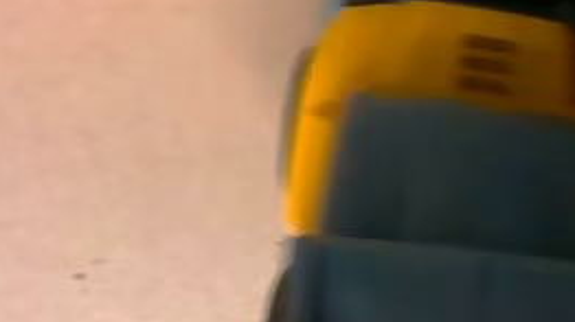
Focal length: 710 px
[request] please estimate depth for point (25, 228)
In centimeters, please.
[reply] 16.8
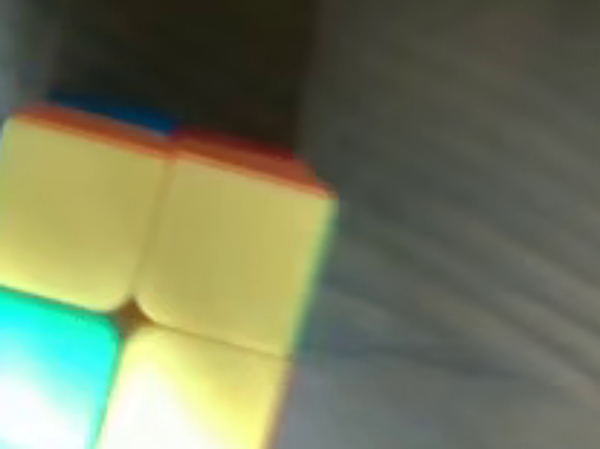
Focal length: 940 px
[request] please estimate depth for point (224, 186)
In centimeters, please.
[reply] 13.4
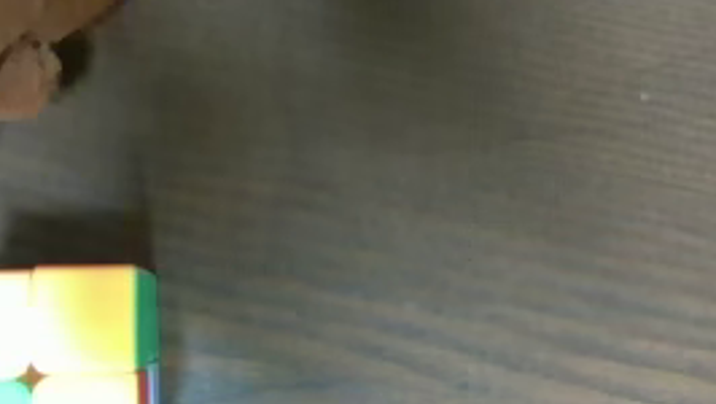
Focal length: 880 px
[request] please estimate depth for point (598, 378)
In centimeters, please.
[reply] 26.9
